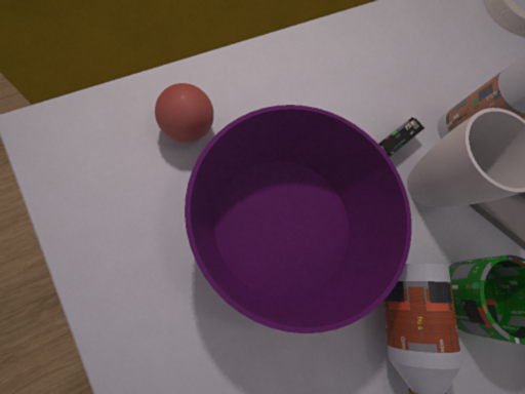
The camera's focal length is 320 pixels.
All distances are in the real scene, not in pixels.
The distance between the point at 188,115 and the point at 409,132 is 24.3 centimeters.
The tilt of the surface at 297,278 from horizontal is 0°.
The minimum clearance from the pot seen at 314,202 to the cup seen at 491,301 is 8.5 centimeters.
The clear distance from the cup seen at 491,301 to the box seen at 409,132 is 13.2 centimeters.
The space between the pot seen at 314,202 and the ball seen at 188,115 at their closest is 3.1 centimeters.
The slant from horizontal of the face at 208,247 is 69°.
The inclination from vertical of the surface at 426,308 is 68°.
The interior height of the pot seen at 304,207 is 7.2 centimeters.
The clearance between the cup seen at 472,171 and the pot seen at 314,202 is 4.9 centimeters.
